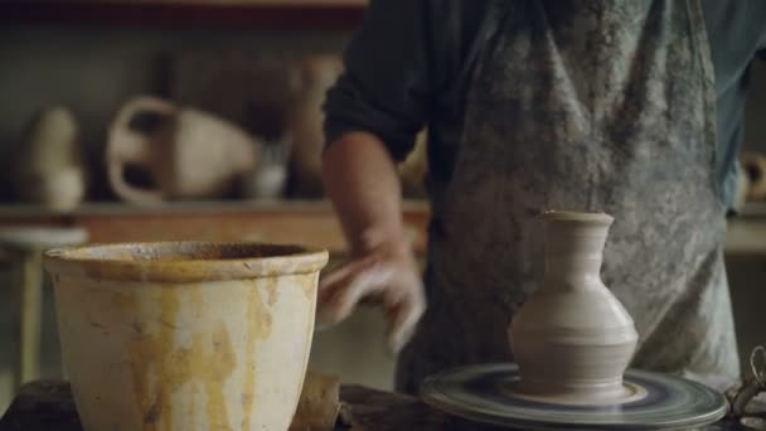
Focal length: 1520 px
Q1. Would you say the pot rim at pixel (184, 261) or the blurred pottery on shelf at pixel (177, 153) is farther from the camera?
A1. blurred pottery on shelf

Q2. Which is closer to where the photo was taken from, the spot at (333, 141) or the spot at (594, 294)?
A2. spot at (594, 294)

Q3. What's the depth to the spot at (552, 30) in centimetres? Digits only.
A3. 181

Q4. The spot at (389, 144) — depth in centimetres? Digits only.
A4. 192

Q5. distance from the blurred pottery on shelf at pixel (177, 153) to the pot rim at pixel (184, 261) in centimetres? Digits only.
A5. 213

